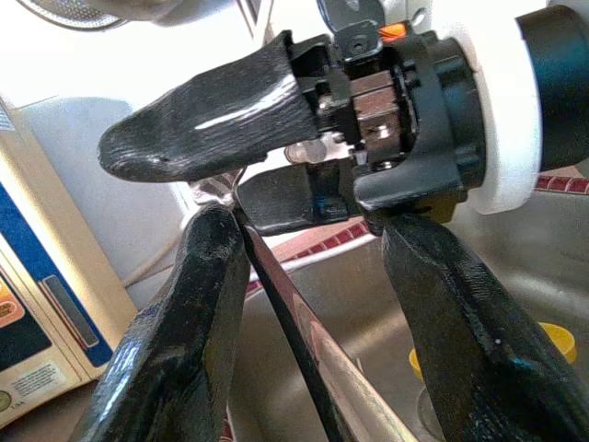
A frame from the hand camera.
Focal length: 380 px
Query: How far is pixel (192, 340) from where the picture was taken (inches)?
Result: 2.4 inches
Query: What depth would a depth sensor at the camera report for pixel (411, 77) (inches)?
Result: 3.6 inches
Query: What depth would a depth sensor at the camera report for pixel (326, 45) (inches)?
Result: 3.7 inches
